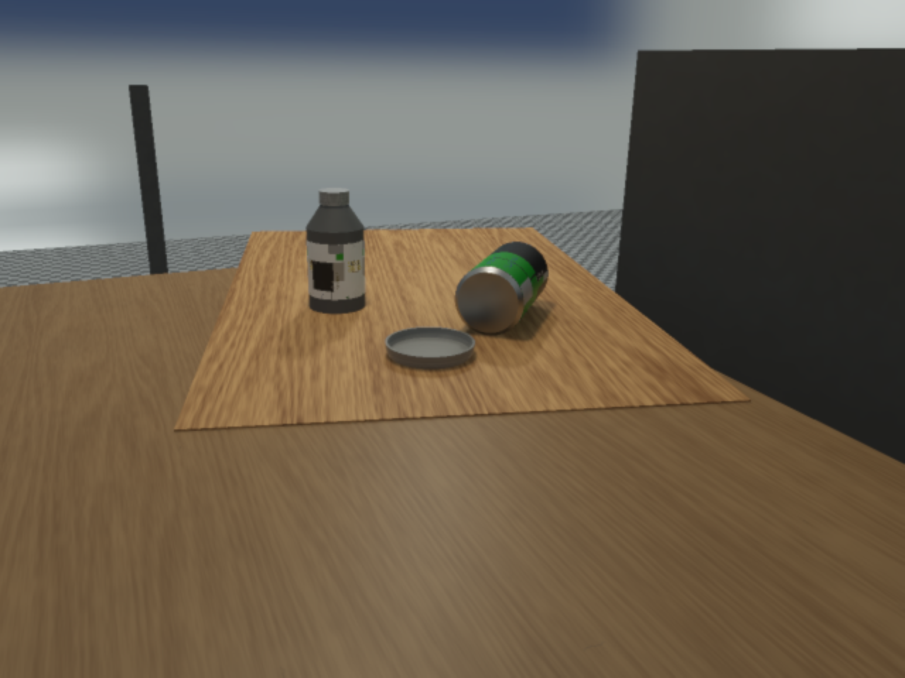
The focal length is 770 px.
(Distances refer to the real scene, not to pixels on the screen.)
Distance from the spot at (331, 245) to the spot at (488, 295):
0.165 m
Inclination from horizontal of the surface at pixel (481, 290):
90 degrees
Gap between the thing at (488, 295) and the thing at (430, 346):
0.024 m
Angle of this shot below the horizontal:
20 degrees
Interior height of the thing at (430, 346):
0.009 m
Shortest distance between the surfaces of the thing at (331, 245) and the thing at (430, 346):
0.102 m
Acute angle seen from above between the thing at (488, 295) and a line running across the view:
72 degrees
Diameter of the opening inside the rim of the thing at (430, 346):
0.074 m
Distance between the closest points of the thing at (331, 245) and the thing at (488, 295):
0.109 m
